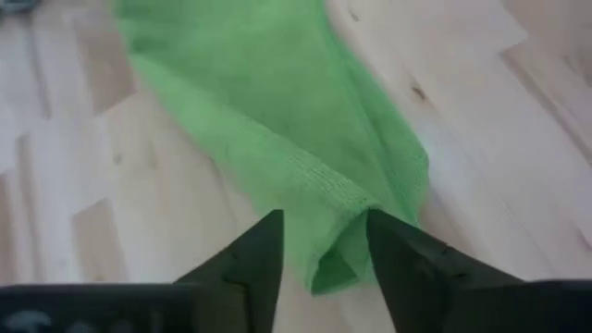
[request] To get the green towel at (278, 103) straight ahead of the gripper, up or down in its camera view?
[reply] Up
[request] I'm aiming for the green towel at (278, 103): left or right from here?
[reply] Left
[request] How deep is the green towel at (278, 103) relative to the fingertips, in the gripper's pointing direction, in centimetres?
[reply] 11.2 cm
